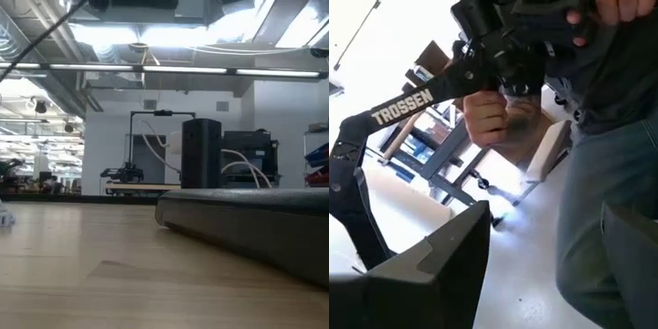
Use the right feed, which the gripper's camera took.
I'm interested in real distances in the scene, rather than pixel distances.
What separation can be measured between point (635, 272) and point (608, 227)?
0.020 m

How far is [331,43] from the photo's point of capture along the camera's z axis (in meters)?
4.054

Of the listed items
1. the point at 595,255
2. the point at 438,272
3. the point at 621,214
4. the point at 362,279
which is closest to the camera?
the point at 362,279

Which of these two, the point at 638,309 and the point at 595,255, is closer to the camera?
the point at 638,309

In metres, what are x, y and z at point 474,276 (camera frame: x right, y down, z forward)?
(-0.005, 0.030, 0.081)

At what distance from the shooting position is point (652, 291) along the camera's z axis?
7.1 centimetres

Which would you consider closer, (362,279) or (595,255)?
(362,279)

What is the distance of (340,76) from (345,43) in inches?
18.27

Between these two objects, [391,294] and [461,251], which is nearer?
[391,294]

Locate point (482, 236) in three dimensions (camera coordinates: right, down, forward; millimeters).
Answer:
(-3, 21, 89)

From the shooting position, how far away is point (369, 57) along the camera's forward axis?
3.945m

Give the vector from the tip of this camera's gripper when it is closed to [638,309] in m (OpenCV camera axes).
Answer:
(0.019, 0.022, -0.030)

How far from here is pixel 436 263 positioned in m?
0.063

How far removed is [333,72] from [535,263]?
12.726ft

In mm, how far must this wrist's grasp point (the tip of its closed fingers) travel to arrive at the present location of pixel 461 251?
47

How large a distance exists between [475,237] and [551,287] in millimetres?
1874

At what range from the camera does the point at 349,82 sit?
4.224m

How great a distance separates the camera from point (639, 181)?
53.7 cm

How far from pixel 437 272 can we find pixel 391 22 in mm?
4142

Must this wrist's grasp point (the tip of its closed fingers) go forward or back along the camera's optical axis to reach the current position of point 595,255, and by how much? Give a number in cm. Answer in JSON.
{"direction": "forward", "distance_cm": 45.1}

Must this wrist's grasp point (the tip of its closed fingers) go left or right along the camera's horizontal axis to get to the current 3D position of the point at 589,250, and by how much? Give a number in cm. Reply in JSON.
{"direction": "right", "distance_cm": 16.8}

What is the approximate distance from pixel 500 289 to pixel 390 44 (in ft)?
10.370

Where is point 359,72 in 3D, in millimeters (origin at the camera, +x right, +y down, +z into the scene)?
(-1772, -1226, 4094)

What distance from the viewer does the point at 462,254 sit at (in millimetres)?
71

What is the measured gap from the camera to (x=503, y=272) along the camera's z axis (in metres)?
2.319

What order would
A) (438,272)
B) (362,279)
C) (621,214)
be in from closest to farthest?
(362,279) → (438,272) → (621,214)

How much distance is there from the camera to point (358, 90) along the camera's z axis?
13.894 feet
